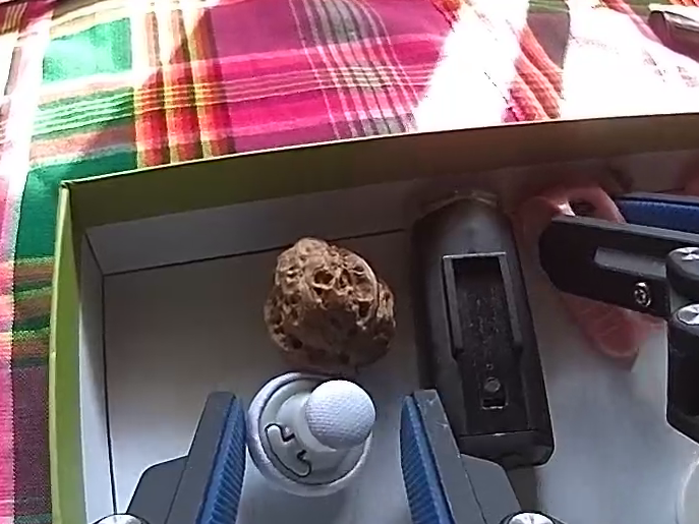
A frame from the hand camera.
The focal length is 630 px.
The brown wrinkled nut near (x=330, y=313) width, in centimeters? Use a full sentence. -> From the image, the width of the brown wrinkled nut near (x=330, y=313) is estimated at 2.7 cm.
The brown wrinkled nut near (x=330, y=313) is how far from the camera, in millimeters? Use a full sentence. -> The camera is separated from the brown wrinkled nut near (x=330, y=313) by 124 mm.
